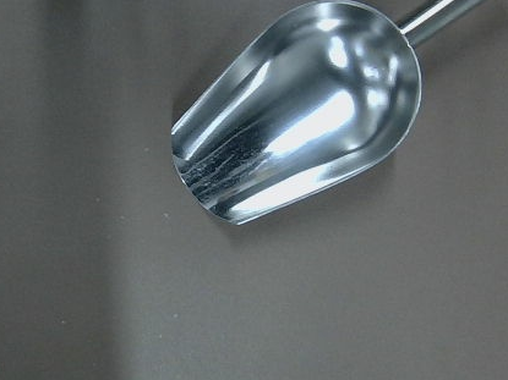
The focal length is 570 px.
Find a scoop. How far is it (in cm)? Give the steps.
Position in the image: (299, 111)
Opposite edges: (313, 1), (419, 107)
Size in pixels = sqrt((419 - 313)^2 + (107 - 1)^2) = 150 px
True size: about 8.1 cm
Distance from the camera = focal length * true size / size in pixels = 570 * 8.1 / 150 = 30.8 cm
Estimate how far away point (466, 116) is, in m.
0.348
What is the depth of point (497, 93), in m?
0.348
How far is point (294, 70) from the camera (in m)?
0.320
